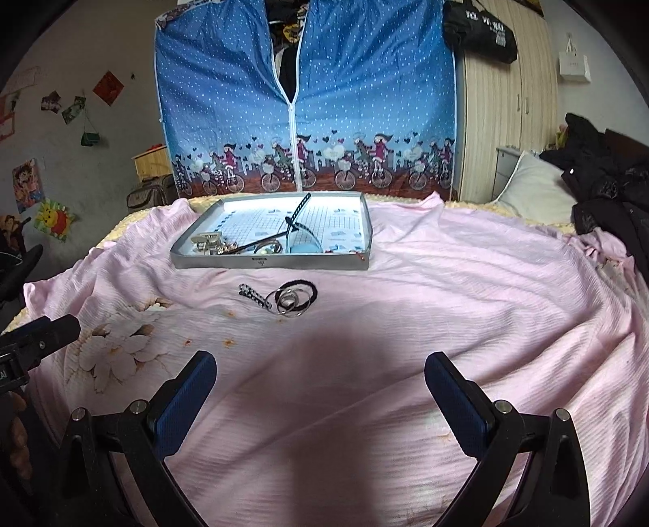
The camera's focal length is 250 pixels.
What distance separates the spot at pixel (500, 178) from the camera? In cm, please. 95.3 centimeters
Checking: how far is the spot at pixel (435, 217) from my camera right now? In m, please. 0.408 meters
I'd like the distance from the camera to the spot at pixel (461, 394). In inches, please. 2.8 inches
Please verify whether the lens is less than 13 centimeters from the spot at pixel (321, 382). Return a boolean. false
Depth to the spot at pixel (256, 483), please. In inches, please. 5.1 inches
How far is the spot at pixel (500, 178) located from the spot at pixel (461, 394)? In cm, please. 136.8 centimeters
